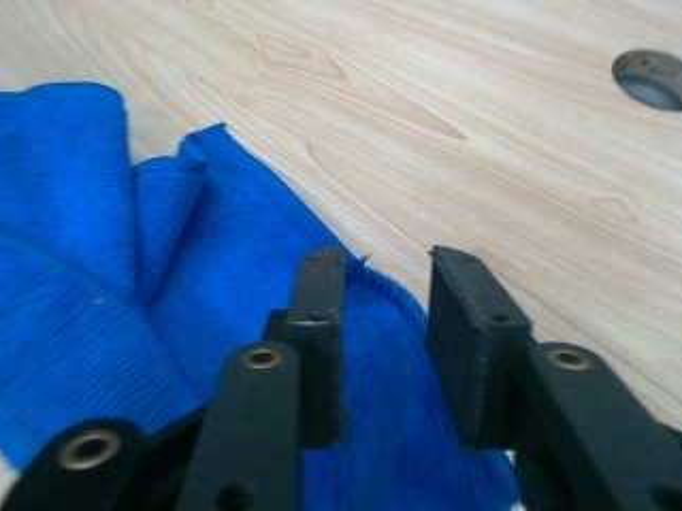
Which has the larger depth value, pixel (316, 30) or pixel (467, 231)?
pixel (316, 30)
Compare the depth of pixel (668, 231) and pixel (1, 426); which is closer to the camera?
pixel (1, 426)
Answer this for the image: pixel (666, 156) closer to the camera than pixel (229, 335)?
nope
Let me know the depth of pixel (510, 150). I need it in centimetres.
21.9
how far is it pixel (1, 426) to pixel (316, 30)
I need it in centimetres.
23.6
